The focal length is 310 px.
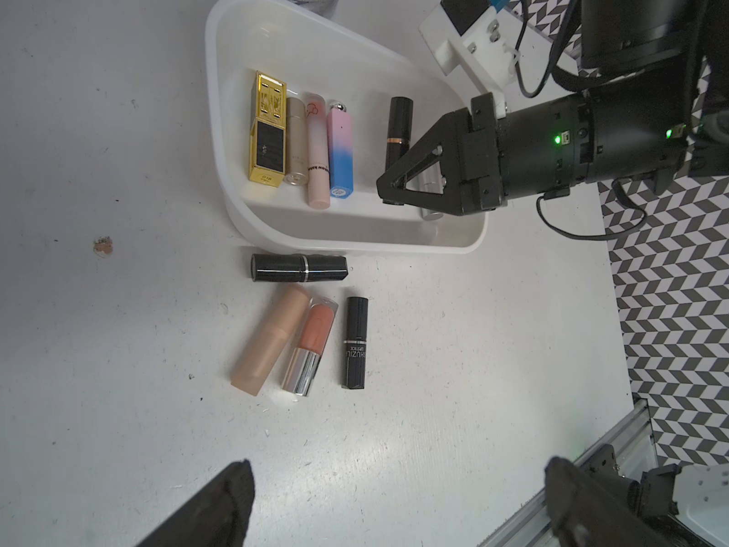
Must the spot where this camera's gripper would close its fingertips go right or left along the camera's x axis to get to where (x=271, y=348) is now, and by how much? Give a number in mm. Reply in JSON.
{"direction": "left", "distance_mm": 78}

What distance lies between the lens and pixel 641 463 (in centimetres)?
55.1

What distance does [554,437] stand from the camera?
1.402 ft

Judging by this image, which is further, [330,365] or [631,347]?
[631,347]

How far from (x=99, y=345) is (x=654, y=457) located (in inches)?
36.46

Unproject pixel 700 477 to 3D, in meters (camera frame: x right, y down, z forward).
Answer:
(0.376, 0.213, 0.303)

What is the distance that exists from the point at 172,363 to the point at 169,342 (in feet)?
0.047

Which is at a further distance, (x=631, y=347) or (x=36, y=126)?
(x=631, y=347)

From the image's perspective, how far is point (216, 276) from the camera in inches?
9.61

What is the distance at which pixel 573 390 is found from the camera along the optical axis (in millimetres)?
475

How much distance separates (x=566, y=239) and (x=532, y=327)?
19.9 centimetres

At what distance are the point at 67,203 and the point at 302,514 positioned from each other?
26.5 cm

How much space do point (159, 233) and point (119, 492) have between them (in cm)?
15.9

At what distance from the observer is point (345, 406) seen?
278mm

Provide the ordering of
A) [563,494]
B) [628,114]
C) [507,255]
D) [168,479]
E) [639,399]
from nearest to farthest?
[563,494], [628,114], [168,479], [507,255], [639,399]

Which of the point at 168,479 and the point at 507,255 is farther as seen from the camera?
the point at 507,255

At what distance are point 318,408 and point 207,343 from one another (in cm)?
10.4

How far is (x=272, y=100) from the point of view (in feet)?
0.883

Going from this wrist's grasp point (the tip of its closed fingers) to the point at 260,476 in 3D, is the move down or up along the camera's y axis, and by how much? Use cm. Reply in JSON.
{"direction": "down", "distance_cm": 9.1}

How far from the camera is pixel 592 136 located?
192 millimetres

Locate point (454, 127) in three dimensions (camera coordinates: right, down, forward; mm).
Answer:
(66, -97, 222)

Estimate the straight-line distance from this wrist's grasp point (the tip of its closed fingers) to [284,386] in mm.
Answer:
168

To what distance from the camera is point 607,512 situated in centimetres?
6.2

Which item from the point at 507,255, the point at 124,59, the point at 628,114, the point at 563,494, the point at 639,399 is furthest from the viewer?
the point at 639,399

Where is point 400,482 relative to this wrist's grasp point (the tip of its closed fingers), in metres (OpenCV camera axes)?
(0.030, 0.138, 0.198)

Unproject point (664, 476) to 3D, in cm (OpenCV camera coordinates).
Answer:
(37.5, 23.8, 34.4)

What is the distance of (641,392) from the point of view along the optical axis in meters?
0.611
